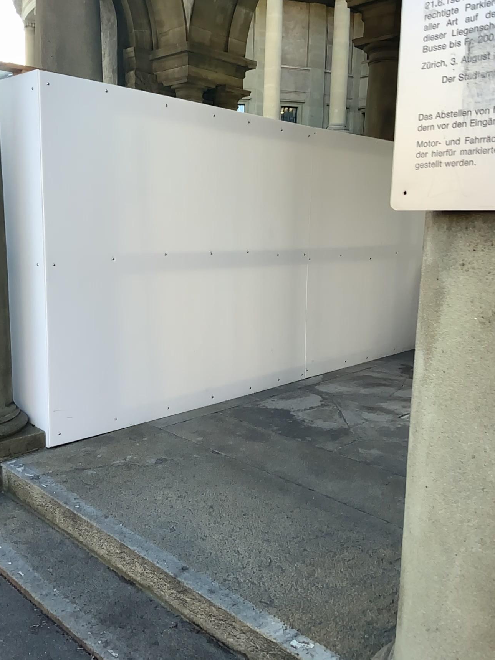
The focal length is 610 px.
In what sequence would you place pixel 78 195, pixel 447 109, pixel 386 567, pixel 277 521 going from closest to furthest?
pixel 447 109
pixel 386 567
pixel 277 521
pixel 78 195

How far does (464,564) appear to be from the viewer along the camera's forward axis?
131cm

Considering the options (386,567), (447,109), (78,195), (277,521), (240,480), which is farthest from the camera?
(78,195)

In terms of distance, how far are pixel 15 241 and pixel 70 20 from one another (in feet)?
4.34

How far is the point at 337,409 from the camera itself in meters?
4.43

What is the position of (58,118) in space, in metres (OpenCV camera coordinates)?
(-1.04, -1.17, 3.33)

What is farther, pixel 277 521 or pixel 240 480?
pixel 240 480

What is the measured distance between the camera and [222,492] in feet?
10.0

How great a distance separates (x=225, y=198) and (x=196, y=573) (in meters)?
2.71

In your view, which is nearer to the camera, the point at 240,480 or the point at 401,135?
the point at 401,135

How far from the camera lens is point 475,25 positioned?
1.14 m

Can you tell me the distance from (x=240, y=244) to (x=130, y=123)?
124 cm

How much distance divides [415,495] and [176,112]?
321 centimetres

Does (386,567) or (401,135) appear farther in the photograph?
(386,567)

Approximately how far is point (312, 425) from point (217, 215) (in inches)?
62.8

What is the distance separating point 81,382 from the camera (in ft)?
12.1

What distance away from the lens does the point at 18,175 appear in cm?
345

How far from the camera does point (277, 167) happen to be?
186 inches

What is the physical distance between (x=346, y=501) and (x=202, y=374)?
171cm

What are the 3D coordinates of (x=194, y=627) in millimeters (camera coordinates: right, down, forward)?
(-200, 1111, 2303)

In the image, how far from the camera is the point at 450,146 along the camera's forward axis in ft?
3.93

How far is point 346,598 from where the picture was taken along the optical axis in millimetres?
2249

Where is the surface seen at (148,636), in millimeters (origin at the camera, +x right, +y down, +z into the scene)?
(-364, 1119, 2253)
